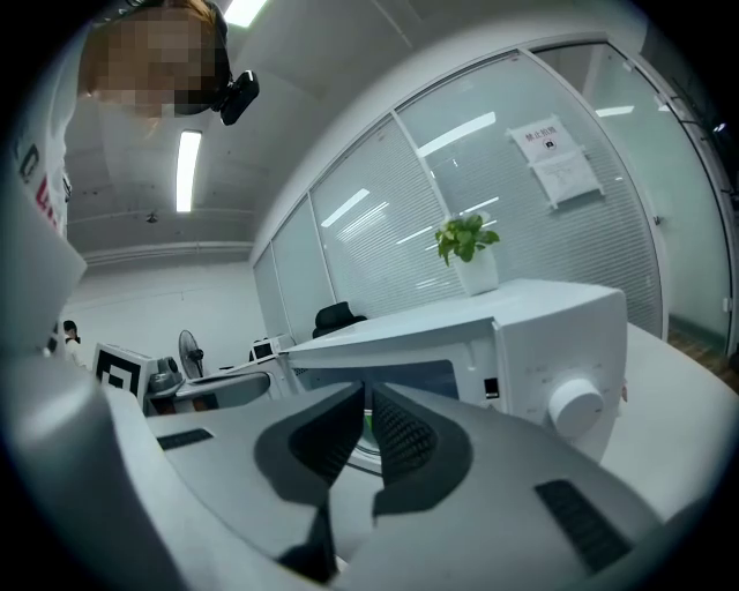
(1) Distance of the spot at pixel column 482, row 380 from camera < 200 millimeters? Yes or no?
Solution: Yes
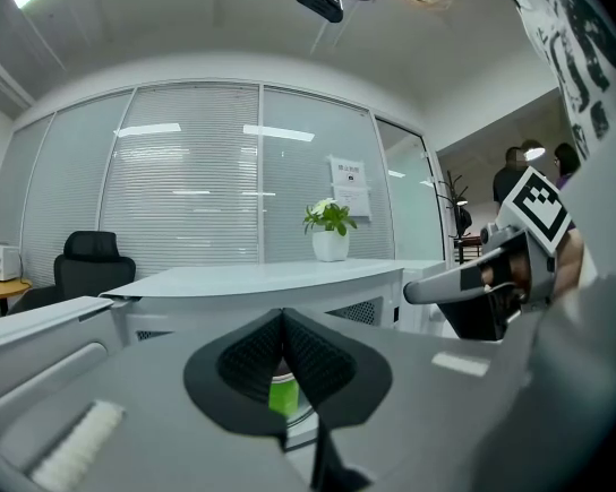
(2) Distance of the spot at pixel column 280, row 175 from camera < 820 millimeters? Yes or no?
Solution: No
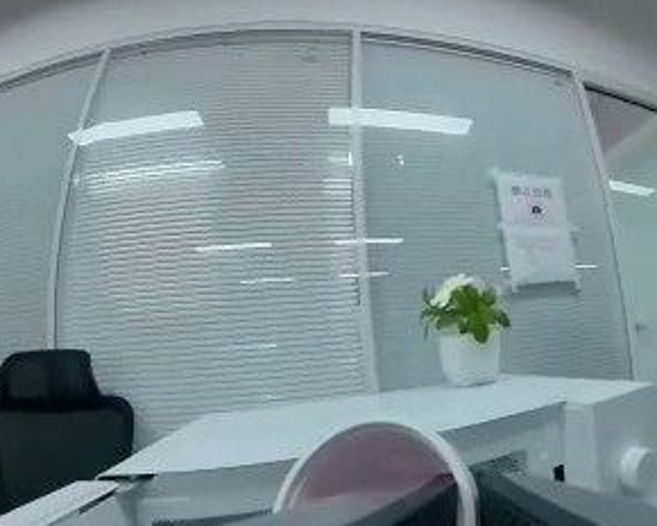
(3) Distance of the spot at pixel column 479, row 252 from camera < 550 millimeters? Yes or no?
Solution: No
